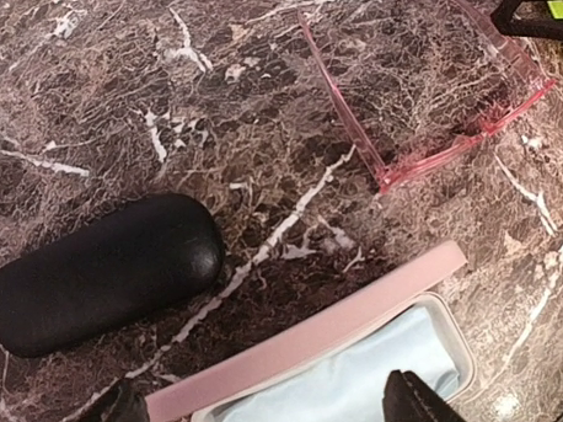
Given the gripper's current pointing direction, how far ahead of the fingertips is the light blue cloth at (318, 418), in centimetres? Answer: 7.5
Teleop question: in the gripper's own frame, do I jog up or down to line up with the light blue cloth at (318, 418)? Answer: down
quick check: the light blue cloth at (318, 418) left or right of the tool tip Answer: right
